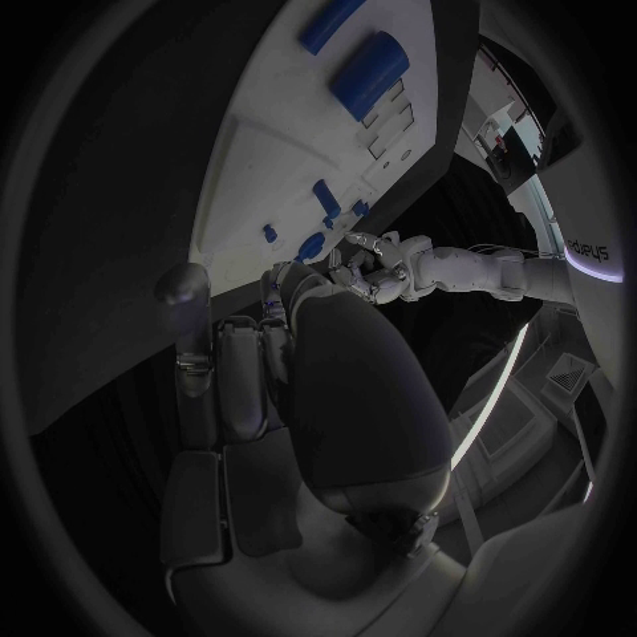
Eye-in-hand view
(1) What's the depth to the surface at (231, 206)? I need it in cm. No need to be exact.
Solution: 13 cm
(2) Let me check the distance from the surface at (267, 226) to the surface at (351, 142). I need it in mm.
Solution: 126 mm
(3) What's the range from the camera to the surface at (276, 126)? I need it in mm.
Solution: 106 mm
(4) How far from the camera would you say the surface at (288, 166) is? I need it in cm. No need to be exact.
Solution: 14 cm
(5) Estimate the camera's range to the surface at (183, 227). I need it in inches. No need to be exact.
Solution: 5 in
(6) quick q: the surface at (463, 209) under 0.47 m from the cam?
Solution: Nope
